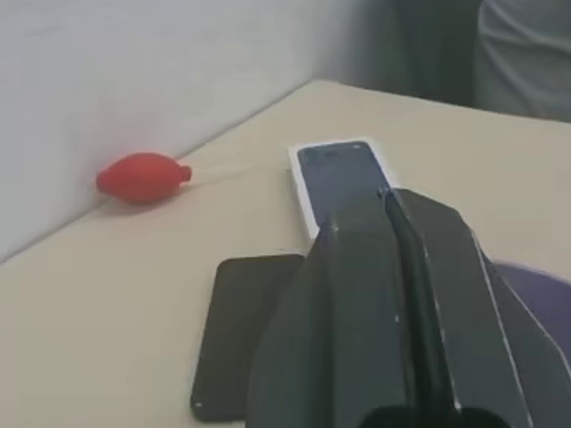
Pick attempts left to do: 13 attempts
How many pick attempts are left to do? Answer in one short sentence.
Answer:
There are 13 attempts left to do.
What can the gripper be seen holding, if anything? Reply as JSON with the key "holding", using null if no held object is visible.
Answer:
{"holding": null}
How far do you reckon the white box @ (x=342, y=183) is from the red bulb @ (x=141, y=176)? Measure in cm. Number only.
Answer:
18.5
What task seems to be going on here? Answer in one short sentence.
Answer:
The gripper seems to be reaching toward items on a table, perhaps to pick one up.
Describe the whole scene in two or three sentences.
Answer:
A dark gripper reaches over a pale tabletop beside a white wall. On the table are a red rubber bulb, a white box with a phone pictured on top, and a flat black rectangular item that looks like a phone or case. Part of something purple shows at the right, and grey fabric is visible in the background.
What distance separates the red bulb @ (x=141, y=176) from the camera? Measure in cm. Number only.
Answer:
61.5
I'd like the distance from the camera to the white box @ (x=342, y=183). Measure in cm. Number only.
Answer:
60.9
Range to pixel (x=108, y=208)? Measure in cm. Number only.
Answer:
62.8
